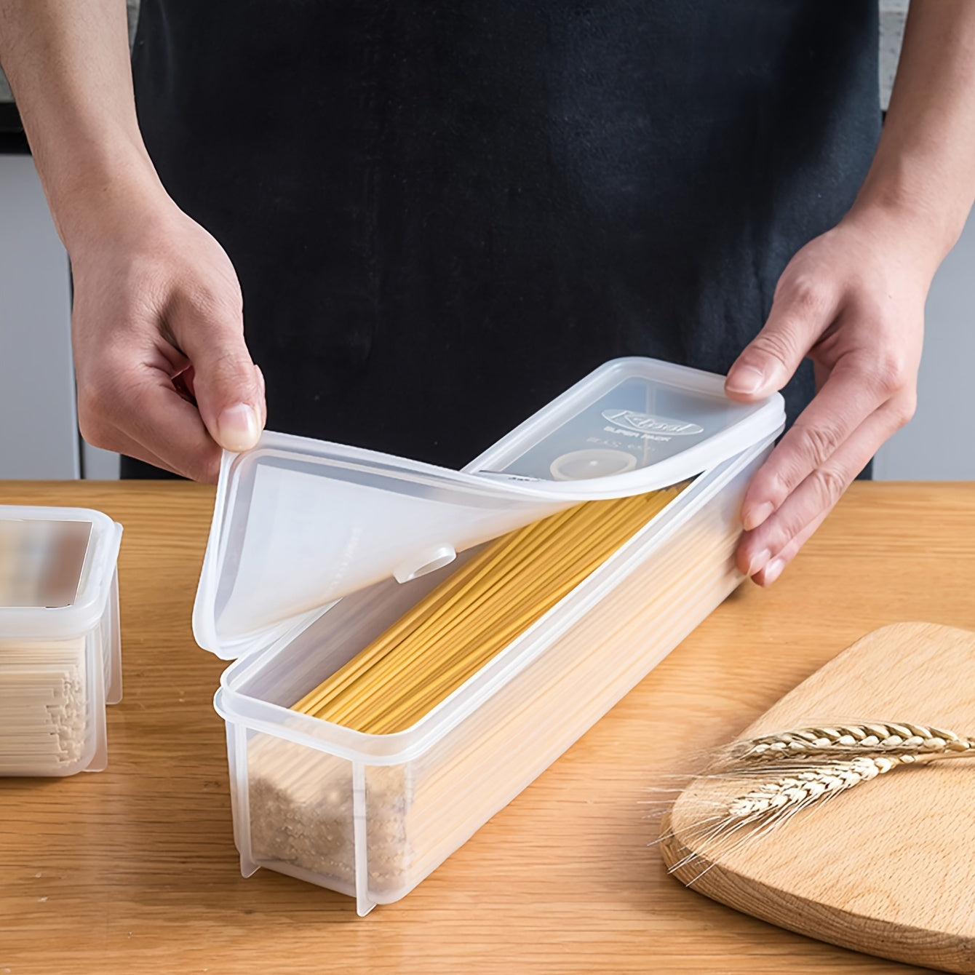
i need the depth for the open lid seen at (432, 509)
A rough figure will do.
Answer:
67 cm
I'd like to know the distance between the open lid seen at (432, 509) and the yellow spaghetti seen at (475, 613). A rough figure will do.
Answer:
6 cm
